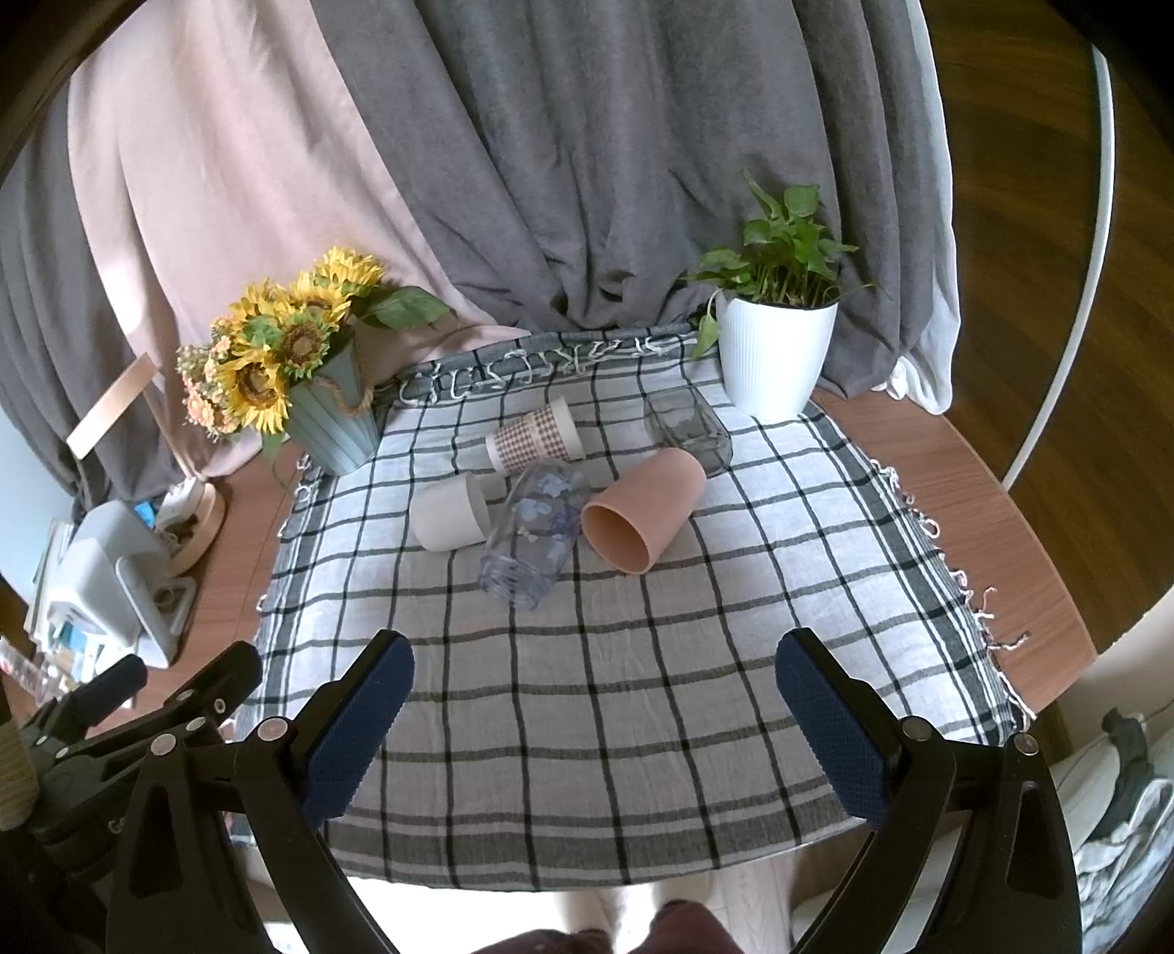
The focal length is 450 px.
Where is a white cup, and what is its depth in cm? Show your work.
Location: (446, 514)
Edges: (439, 482), (457, 548)
Size in the image = √((457 - 439)² + (548 - 482)²) = 68 px
Physical size ≈ 6.4 cm
Distance from the camera = focal length · physical size / size in the image = 450 · 6.4 / 68 = 42.4 cm
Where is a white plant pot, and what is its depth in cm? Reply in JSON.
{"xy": [772, 346], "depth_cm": 42.4}
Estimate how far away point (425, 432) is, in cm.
57.6
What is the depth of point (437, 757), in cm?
29.7
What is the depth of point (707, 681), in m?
0.318
